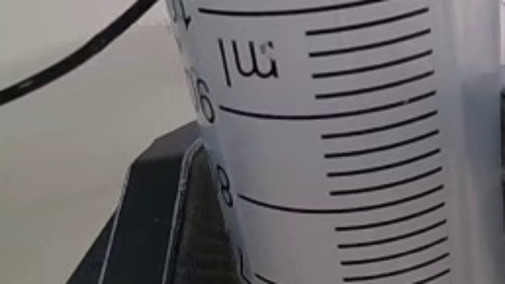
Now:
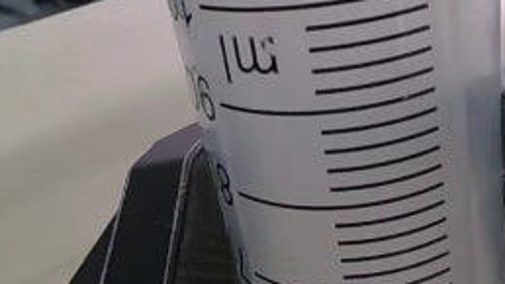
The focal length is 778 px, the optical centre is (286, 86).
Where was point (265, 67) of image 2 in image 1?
moved
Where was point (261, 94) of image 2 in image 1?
moved
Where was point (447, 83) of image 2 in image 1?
moved
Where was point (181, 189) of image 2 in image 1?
on the gripper
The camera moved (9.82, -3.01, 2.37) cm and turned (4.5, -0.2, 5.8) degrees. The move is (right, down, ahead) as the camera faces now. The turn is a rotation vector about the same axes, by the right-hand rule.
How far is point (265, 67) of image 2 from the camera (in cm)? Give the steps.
Same point in image 1: it moved, so can't triangulate
Depth by eye: about 7.2 cm
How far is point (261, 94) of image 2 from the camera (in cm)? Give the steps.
Same point in image 1: it moved, so can't triangulate
Depth by eye: about 7.4 cm
